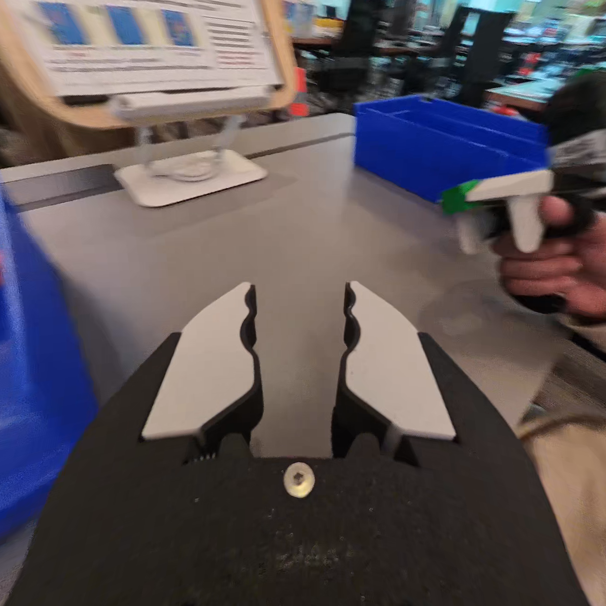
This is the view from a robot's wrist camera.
How far into the scene is the point at (144, 281), counting from the camera (m)? Answer in JSON.
Answer:
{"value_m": 0.288}
Report the depth value at the point at (143, 23). Answer in m. Answer in JSON.
Answer:
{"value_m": 0.284}
How far does the camera sit from the point at (280, 13) (m)? Answer in JSON.
Answer:
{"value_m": 0.372}
Does the point at (591, 304) appear deeper in the image than the point at (362, 56)? Answer in JSON.
Answer:
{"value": false}
If I'm looking through this camera, how far away is the point at (423, 396) (m)? Answer in JSON.
Answer:
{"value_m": 0.069}
From the viewpoint of this shot, is the point at (227, 400) under 0.1 m away? Answer in JSON.
Answer:
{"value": true}
The point at (144, 281) is how far from the point at (362, 56) (m)? Answer in JSON.
Answer:
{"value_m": 3.267}
